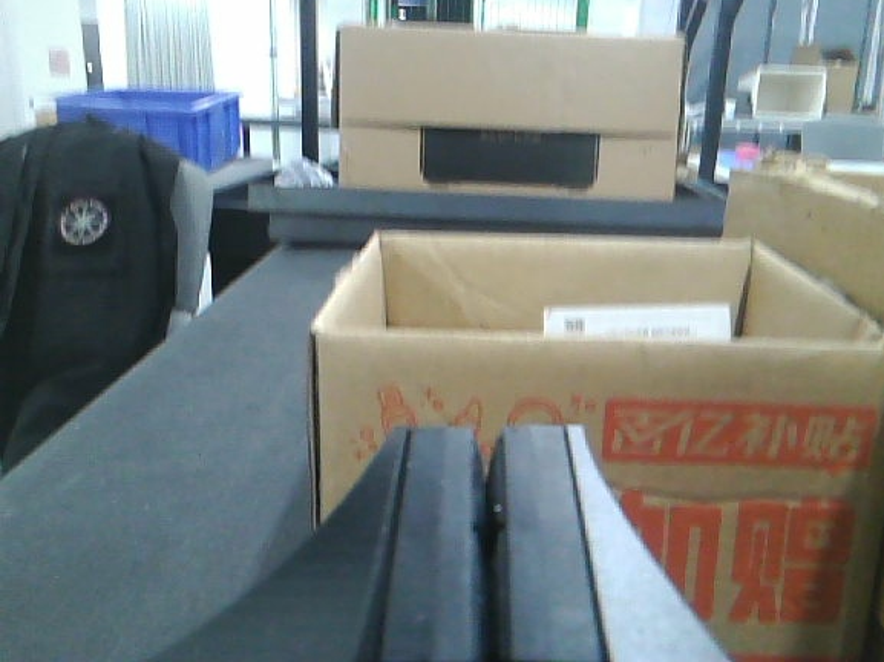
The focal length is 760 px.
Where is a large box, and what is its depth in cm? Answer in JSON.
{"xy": [448, 109], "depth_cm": 104.1}
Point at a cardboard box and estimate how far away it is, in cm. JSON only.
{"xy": [746, 446], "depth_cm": 25.9}
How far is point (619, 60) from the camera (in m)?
1.027
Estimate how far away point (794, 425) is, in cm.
25.7
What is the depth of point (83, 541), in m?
0.396
